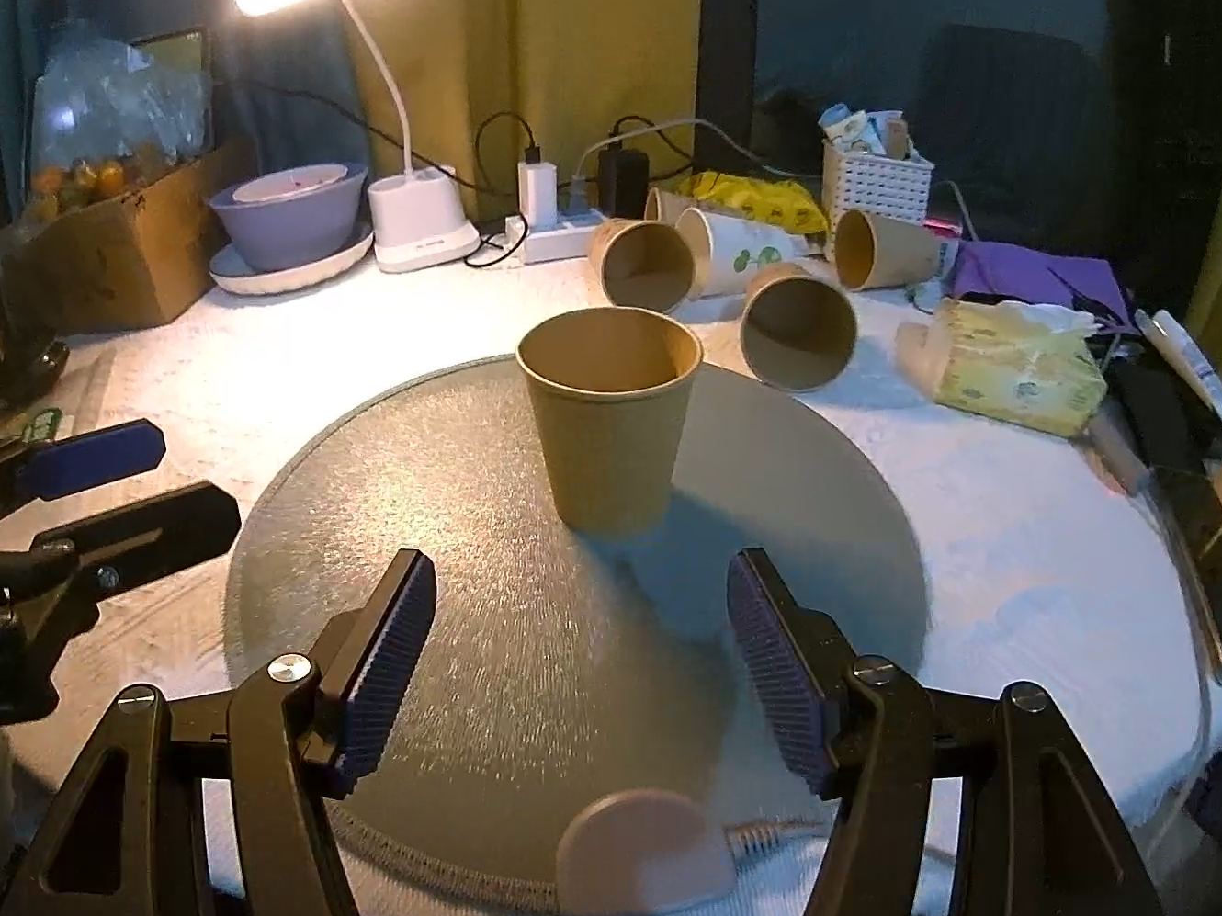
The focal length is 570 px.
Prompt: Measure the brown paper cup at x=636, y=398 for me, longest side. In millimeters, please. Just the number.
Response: 96

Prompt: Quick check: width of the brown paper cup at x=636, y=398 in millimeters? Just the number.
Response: 58

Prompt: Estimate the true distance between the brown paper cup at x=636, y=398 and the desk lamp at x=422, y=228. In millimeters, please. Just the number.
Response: 422

